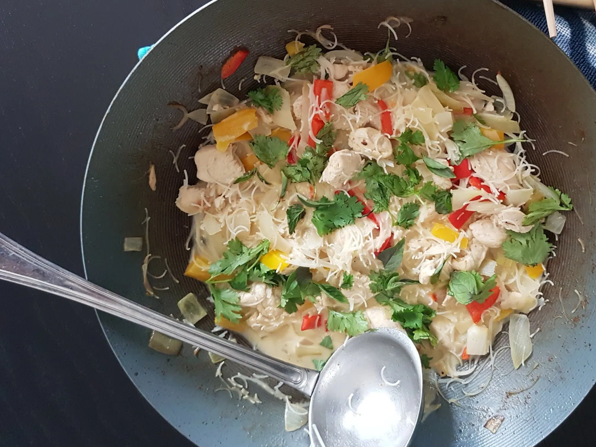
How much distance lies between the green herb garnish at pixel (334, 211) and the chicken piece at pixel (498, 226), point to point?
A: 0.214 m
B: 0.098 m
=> B
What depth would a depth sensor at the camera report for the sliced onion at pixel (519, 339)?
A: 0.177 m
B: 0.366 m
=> B
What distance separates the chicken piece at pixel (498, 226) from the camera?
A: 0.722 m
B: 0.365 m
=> B
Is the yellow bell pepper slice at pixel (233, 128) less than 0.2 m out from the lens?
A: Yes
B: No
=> B
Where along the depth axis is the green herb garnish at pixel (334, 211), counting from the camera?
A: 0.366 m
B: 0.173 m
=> A
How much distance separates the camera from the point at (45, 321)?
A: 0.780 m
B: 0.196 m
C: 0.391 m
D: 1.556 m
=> C
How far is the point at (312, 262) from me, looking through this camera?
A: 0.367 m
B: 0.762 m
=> A
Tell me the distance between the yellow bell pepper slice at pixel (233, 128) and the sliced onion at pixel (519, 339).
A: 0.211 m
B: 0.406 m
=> A
